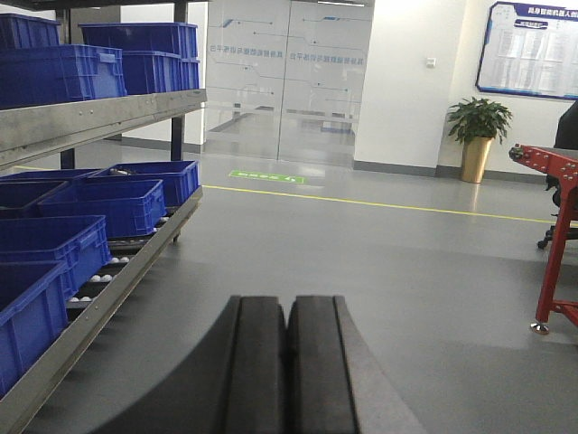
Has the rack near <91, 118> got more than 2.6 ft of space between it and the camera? yes
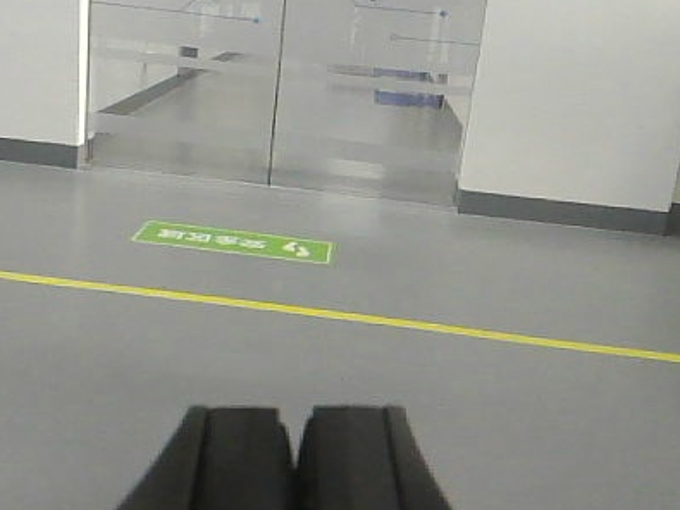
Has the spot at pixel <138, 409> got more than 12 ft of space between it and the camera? no
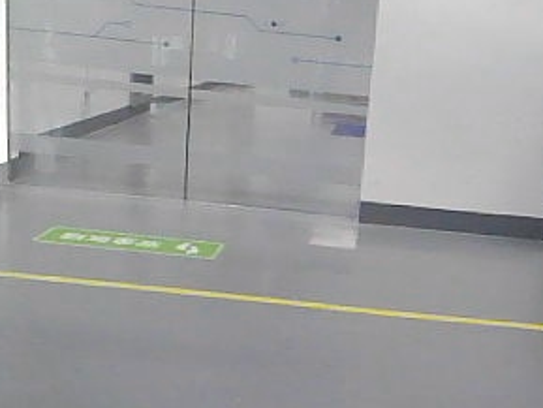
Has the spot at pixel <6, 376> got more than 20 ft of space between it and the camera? no
